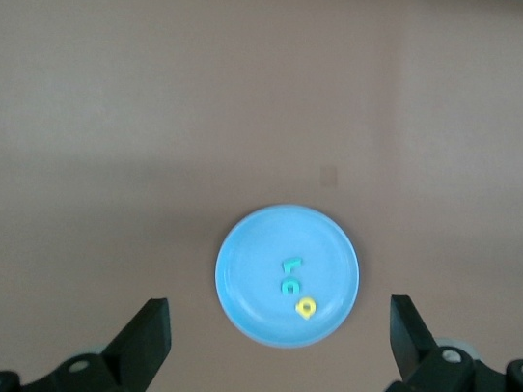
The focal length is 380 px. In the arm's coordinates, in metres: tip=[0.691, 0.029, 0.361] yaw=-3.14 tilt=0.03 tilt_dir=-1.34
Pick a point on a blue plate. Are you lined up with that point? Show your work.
Blue plate: at (287, 271)
Going straight down, the gripper lands at: (301, 193)
Error right in the image ≈ -0.021 m
Error up in the image ≈ -0.111 m
Image right, in the arm's axes = (cos(yaw), sin(yaw)) = (cos(-3.14), sin(-3.14)) = (-1.000, -0.002)
Image up, in the arm's axes = (-sin(yaw), cos(yaw)) = (0.002, -1.000)
Move = error right × image right + error up × image up = -0.021 × (-1.000, -0.002) + (-0.111) × (0.002, -1.000) = (0.021, 0.111) m
New position = tip + move = (0.691, 0.029) + (0.021, 0.111) = (0.712, 0.140) m
Distance to move = √(0.021² + 0.111²) = 0.113 m
Lined up (within 0.02 m)? 0.113 ≥ 0.02, so no
